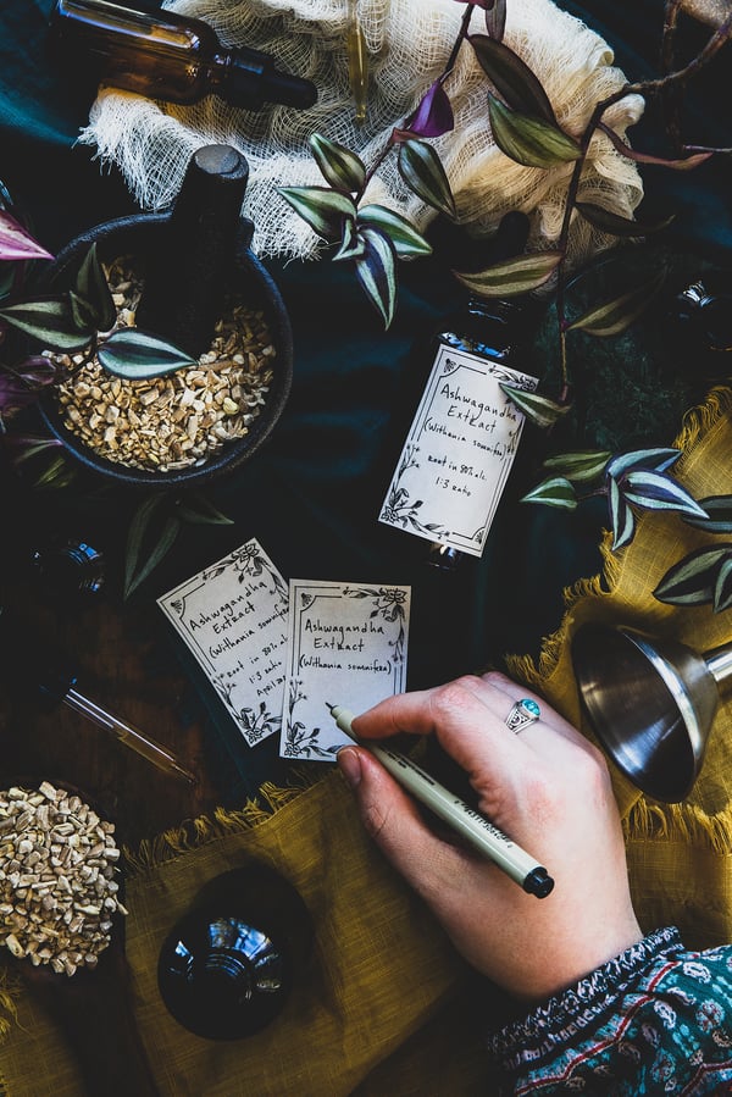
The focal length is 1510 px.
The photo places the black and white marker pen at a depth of 67 centimeters.
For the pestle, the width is 3 centimeters.
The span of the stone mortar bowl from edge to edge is 12 centimeters.
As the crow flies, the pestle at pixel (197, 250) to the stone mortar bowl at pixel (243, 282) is 5 centimeters.
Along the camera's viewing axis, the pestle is 63 centimeters out.
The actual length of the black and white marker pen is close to 13 centimeters.
